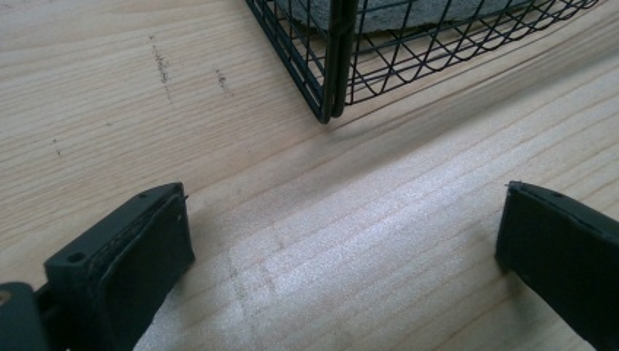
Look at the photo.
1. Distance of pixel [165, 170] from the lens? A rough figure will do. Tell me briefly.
I'd say 11cm.
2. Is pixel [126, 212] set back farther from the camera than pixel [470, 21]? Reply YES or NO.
NO.
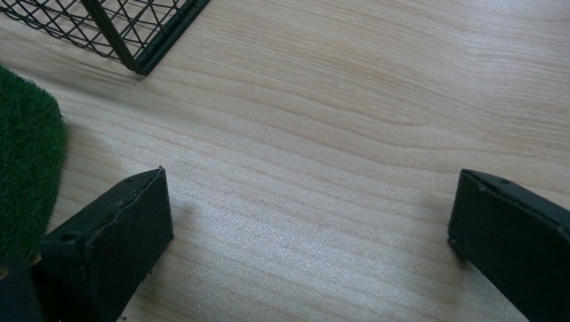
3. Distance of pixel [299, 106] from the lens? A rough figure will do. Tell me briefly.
I'd say 12cm.
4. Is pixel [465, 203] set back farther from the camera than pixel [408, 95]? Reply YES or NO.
NO.
